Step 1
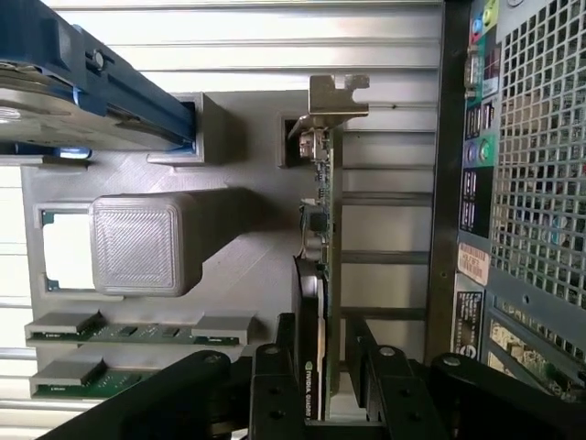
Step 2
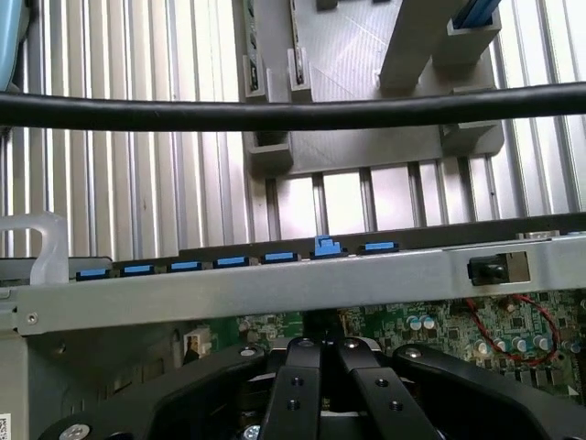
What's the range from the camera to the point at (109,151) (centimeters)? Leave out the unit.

31.7

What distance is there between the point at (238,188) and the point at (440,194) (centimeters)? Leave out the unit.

16.7

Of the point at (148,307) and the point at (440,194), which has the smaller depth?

point at (148,307)

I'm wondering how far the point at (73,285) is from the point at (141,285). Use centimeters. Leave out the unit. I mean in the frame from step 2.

2.6

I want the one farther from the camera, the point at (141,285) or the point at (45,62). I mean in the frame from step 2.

point at (45,62)

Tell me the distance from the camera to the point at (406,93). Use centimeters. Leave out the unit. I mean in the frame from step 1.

23.1

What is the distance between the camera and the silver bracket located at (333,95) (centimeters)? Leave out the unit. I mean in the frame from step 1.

10.9

